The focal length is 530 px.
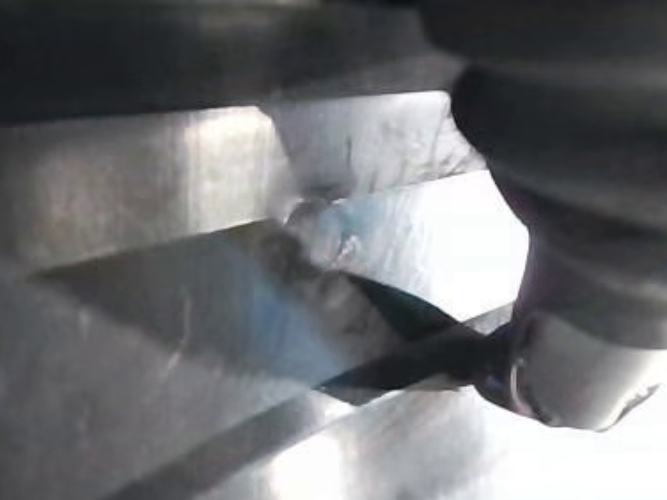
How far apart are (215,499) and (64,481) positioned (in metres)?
0.028

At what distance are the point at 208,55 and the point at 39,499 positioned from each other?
0.267 ft

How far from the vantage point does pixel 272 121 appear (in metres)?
0.088

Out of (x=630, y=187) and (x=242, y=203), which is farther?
(x=242, y=203)

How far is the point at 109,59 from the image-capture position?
6.7 cm

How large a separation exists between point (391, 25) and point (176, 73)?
0.096ft

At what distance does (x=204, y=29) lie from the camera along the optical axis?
0.064 metres

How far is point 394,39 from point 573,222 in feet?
0.121

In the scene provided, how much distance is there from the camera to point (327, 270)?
0.099 m

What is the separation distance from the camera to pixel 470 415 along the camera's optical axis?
4.45 inches

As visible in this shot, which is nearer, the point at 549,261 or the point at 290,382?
the point at 549,261

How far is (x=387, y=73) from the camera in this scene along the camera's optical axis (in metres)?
0.084

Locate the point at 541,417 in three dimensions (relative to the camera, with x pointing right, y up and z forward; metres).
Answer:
(0.032, -0.026, 0.083)

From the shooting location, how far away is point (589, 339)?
66 mm

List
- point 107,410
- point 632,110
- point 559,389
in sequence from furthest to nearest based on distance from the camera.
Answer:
point 107,410 → point 559,389 → point 632,110

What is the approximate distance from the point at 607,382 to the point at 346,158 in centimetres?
5.1

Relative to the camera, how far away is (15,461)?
91mm

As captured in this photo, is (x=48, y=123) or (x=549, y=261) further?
(x=48, y=123)

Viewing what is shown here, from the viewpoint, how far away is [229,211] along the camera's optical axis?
0.089 m

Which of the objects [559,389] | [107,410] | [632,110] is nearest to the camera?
[632,110]

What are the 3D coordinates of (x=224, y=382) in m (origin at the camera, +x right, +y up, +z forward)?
(-0.021, -0.025, 0.101)

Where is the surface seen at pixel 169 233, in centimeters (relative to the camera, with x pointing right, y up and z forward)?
(-2.7, 0.3, 9.0)
